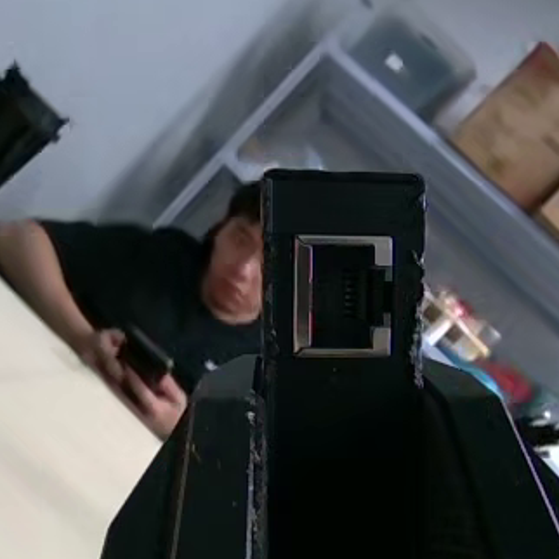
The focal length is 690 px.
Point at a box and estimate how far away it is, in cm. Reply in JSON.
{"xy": [344, 476], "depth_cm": 8.4}
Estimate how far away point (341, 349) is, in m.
0.086
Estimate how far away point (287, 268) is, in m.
0.087
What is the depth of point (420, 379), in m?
0.086
